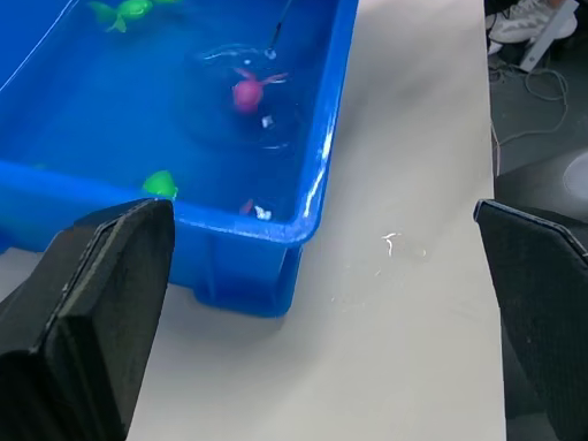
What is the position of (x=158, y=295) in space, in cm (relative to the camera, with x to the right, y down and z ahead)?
(-2.7, 1.5, 8.8)

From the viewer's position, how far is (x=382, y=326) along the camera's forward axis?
0.24m

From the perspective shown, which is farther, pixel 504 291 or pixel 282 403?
pixel 282 403

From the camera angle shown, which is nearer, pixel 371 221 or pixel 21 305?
pixel 21 305

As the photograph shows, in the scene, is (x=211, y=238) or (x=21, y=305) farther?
(x=211, y=238)

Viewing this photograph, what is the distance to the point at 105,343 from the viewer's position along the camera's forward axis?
62mm

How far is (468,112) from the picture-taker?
34.0 centimetres

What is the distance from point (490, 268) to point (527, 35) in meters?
1.25

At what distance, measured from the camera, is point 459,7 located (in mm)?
426

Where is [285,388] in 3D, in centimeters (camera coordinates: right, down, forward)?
(-0.4, 8.0, 21.2)

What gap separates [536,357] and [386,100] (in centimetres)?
28.0

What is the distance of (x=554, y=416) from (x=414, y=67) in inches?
13.14

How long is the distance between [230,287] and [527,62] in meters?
1.19

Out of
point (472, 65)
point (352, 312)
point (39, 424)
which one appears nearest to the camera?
point (39, 424)

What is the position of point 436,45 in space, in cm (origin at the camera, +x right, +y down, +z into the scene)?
(12.1, -14.9, 38.6)

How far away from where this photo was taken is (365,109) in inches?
12.65

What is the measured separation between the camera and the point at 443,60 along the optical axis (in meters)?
0.38

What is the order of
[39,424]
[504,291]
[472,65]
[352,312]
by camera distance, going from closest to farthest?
[39,424], [504,291], [352,312], [472,65]

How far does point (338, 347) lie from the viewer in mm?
227

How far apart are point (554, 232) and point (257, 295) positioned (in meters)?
0.16

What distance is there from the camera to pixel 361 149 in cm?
29.8

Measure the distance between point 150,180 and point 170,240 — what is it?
0.15 metres

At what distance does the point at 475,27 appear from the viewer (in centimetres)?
40.9
